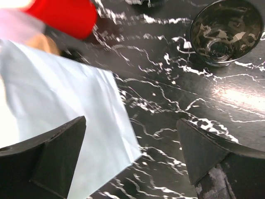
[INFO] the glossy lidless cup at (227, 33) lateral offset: 7 inches right
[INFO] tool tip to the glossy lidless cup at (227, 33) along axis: 8 inches
